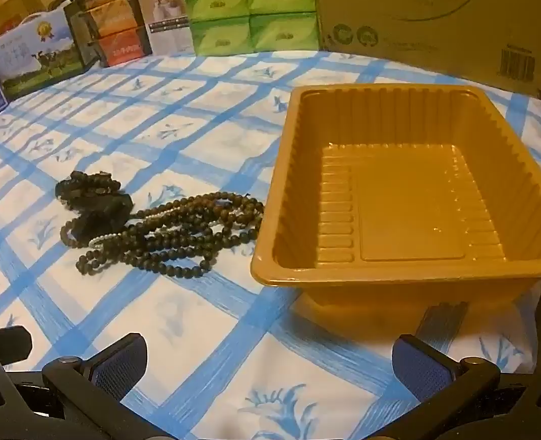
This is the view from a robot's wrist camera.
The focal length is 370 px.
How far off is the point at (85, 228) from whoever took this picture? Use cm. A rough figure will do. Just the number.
35
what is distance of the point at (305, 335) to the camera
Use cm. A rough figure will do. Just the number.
25
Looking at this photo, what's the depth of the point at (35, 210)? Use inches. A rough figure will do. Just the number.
16
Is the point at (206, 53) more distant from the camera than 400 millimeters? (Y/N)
Y
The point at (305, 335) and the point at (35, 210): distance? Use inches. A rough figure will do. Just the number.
15
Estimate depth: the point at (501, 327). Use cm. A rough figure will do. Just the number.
22
